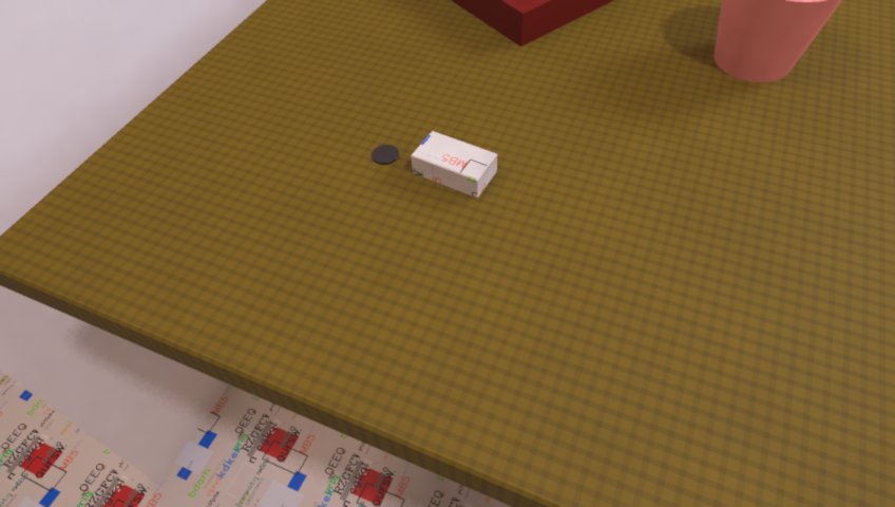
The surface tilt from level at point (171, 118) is 0°.
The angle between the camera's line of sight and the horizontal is 52°.
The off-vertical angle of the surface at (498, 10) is 0°.
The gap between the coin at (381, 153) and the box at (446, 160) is 0.018 meters.
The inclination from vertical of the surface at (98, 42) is 0°.
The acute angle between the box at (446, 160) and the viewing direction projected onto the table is 57°.
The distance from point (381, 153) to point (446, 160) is 0.059 meters.
